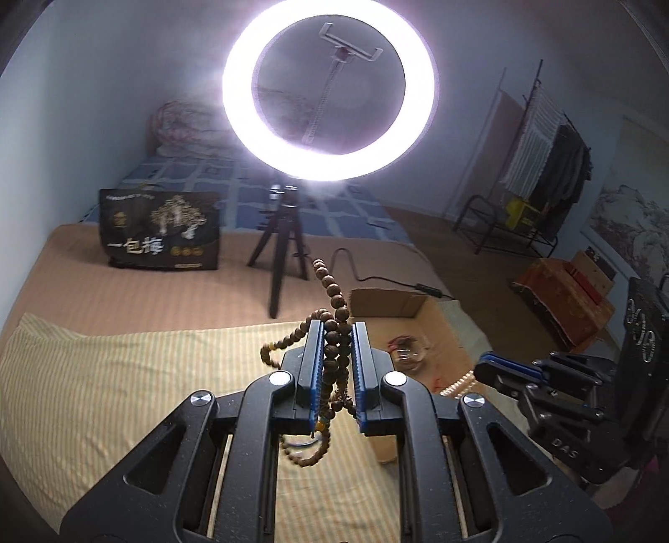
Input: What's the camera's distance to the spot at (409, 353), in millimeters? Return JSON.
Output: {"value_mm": 401}
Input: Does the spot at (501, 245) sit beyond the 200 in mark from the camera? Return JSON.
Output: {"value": false}
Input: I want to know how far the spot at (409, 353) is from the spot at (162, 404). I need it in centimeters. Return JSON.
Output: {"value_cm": 37.7}
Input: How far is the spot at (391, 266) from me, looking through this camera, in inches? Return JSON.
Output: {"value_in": 24.5}
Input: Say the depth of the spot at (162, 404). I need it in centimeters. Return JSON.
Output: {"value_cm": 22.4}
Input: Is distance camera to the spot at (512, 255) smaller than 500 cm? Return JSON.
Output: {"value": true}
